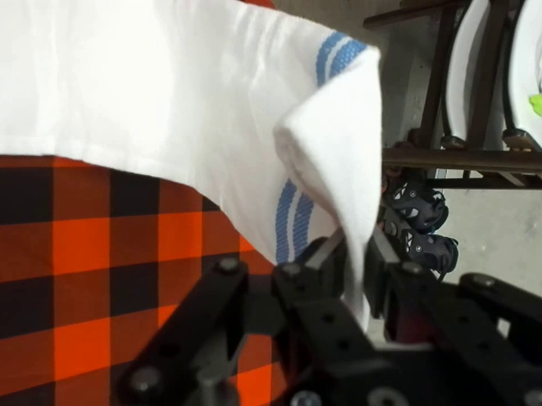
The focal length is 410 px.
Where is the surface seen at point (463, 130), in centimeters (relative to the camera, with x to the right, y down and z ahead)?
(51.6, -19.5, 111.1)

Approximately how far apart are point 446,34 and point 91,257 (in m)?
1.251

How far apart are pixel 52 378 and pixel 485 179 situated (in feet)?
4.494

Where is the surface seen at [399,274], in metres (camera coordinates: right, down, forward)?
(0.040, 0.022, 0.127)

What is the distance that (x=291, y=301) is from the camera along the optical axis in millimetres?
109

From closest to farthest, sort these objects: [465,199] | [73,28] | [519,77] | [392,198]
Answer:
[73,28], [519,77], [392,198], [465,199]

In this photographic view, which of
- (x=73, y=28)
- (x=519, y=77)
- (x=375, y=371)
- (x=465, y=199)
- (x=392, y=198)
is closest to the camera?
(x=375, y=371)

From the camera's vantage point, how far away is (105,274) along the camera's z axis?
32.5 centimetres

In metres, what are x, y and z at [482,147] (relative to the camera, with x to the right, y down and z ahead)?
(0.553, -0.145, 1.081)

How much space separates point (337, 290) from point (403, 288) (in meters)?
0.020

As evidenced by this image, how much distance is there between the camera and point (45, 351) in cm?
30.6

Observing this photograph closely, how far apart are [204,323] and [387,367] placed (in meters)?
0.043

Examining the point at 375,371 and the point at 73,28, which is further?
the point at 73,28

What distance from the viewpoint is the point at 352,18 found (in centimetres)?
140.9

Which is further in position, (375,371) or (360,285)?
(360,285)

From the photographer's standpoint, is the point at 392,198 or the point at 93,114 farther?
the point at 392,198

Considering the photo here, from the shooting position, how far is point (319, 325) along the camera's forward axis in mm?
98

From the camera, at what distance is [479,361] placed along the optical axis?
0.276ft

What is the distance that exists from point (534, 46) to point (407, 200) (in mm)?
658

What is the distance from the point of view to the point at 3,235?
11.29 inches

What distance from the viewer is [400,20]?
1.398 m

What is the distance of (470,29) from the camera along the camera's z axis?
113.8 centimetres

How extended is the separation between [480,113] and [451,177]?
21.51 inches
